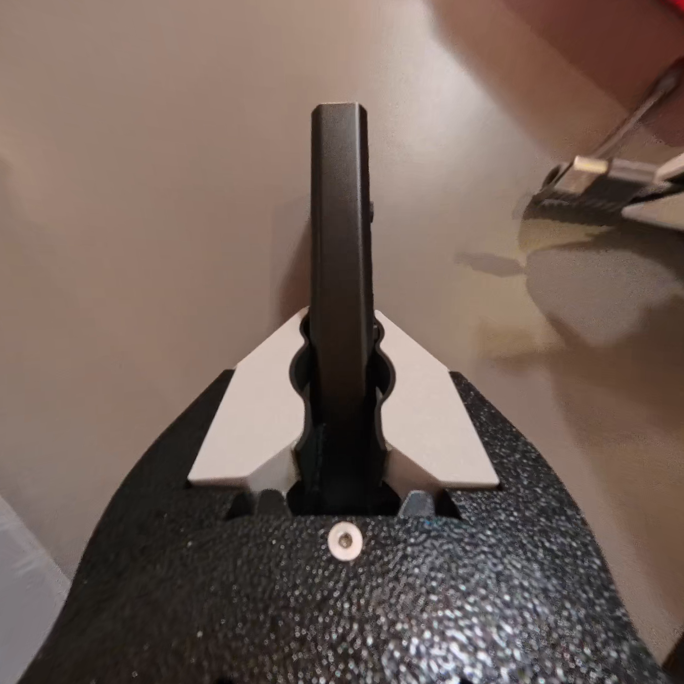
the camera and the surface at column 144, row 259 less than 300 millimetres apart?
Yes
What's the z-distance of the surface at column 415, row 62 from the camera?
About 181 millimetres.
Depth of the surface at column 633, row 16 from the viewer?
Around 183 millimetres.
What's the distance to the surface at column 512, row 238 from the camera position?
Somewhere near 162 millimetres.
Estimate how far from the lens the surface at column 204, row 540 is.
Depth: 50 millimetres.
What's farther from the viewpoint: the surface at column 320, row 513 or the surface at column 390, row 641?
The surface at column 320, row 513 sits farther back.
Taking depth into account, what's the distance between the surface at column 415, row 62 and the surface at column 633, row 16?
143 millimetres or so.
